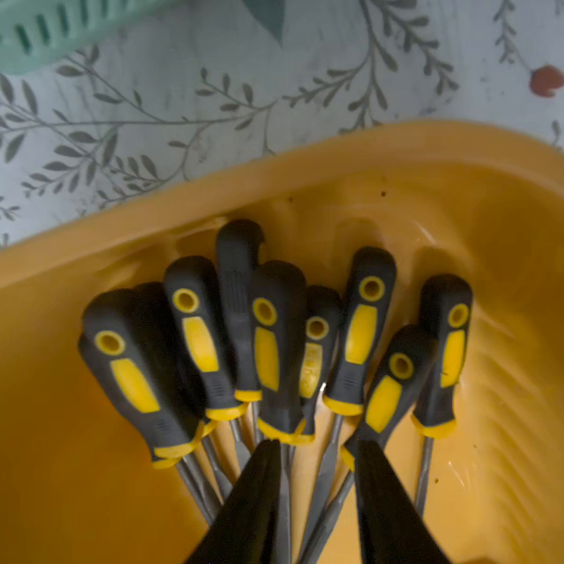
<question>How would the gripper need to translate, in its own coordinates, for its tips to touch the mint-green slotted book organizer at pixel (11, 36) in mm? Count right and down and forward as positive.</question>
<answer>-85, -104, 40</answer>
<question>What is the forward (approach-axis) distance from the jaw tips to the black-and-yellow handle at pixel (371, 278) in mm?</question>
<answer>32</answer>
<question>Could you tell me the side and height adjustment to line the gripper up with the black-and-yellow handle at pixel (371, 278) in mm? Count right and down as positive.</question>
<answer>16, -40</answer>
